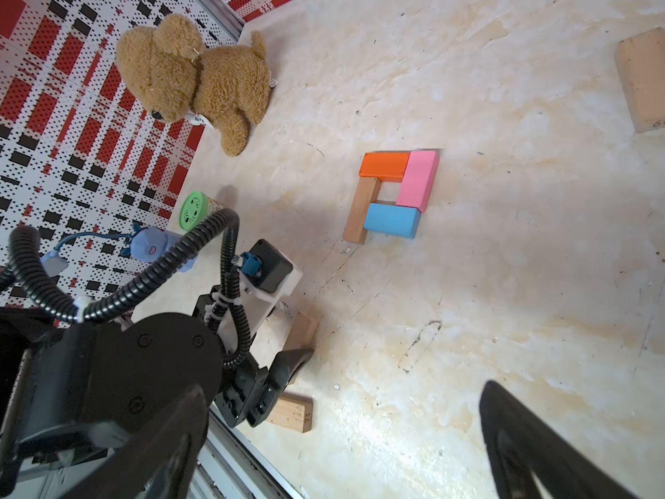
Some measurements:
Q1. If I'm looking through this camera, how far away is pixel x=288, y=433?
A1. 32.1 centimeters

Q2. Please tell me the depth of pixel x=469, y=172 as seen from the camera.
A2. 28.0 centimeters

Q3. Would you say pixel x=130, y=137 lies more than 100 centimeters from where the camera is?
A3. no

Q4. How much farther from the camera is pixel x=131, y=169 than pixel x=309, y=454?
A4. 33.2 centimeters

